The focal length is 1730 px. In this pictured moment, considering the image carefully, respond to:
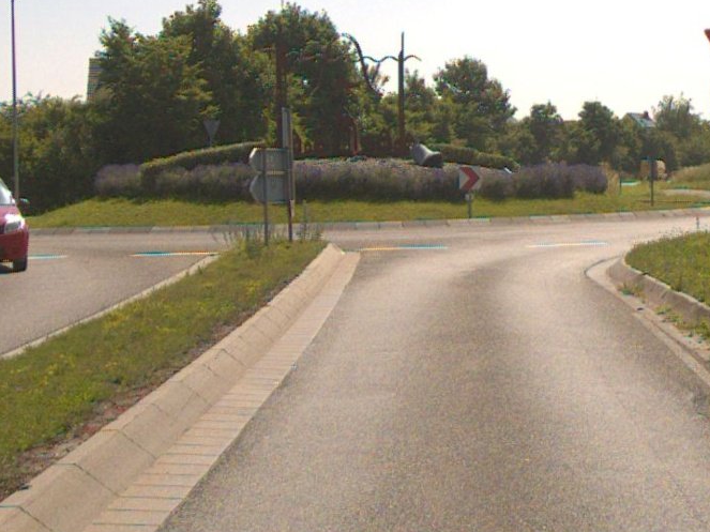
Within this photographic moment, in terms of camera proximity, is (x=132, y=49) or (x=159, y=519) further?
(x=132, y=49)

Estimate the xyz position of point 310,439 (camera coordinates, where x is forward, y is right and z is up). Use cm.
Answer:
(862, -22, -81)

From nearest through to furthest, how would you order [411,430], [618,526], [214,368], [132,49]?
[618,526], [411,430], [214,368], [132,49]

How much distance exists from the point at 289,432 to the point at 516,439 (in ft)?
3.86

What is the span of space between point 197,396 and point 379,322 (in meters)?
6.05

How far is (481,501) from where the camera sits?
22.1 feet

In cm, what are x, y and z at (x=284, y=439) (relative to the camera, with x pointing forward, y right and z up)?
(858, -34, -81)

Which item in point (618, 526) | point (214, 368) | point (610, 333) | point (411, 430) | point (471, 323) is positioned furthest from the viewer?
point (471, 323)

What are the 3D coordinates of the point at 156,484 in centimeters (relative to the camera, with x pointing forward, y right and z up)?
(726, -81, -85)

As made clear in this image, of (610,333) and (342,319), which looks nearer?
(610,333)

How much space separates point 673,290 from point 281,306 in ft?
15.5

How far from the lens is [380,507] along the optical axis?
691cm

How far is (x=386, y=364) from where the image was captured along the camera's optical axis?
1202cm

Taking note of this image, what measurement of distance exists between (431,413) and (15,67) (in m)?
57.3

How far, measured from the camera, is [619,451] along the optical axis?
26.8 ft

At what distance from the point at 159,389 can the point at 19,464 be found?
2.69m

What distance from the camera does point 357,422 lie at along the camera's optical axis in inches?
361

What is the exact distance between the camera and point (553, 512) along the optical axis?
6.49m

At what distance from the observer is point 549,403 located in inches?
390

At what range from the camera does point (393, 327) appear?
1551cm

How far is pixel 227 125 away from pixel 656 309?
62899 mm

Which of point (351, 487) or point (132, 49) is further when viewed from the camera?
point (132, 49)

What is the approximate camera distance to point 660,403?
32.6 ft
